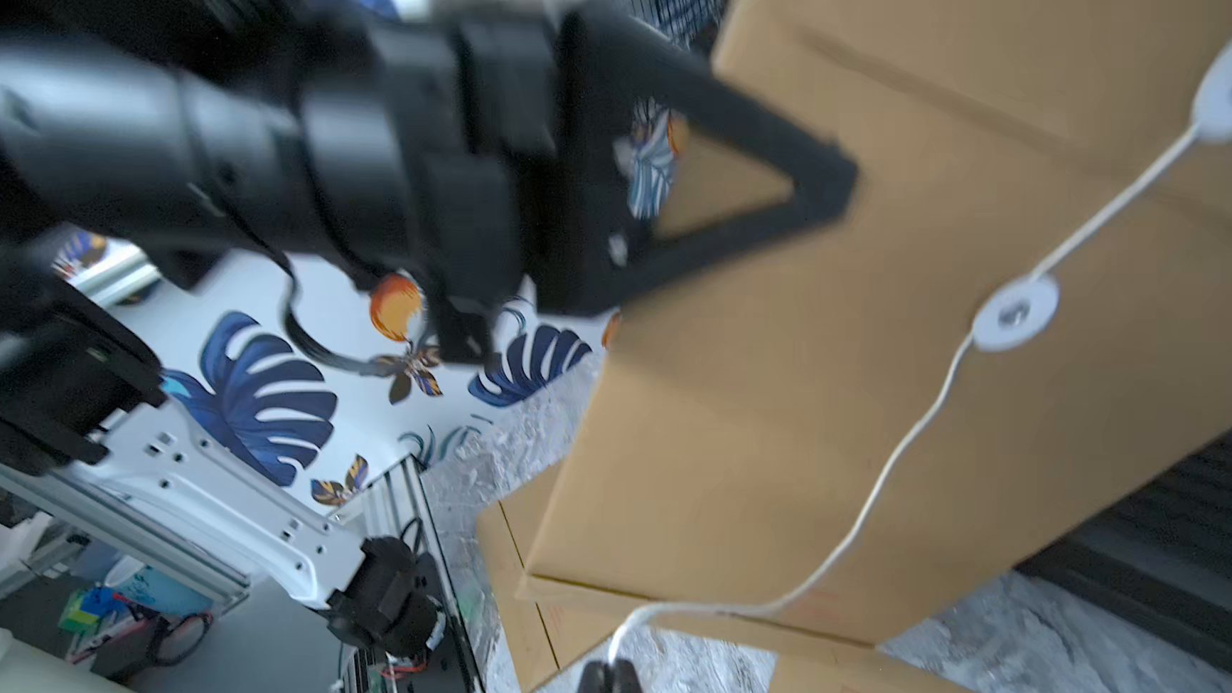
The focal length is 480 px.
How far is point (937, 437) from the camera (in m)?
0.198
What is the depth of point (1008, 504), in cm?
22.7
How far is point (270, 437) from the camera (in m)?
0.650
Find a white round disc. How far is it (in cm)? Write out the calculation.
Position in the image: (1014, 314)
Edges: (999, 288), (1031, 337)
Size in the image = √((1031 - 999)² + (337 - 288)²) = 59 px
Actual size ≈ 2.0 cm
Depth = focal length · actual size / size in the image = 480 · 2.0 / 59 = 16.3 cm
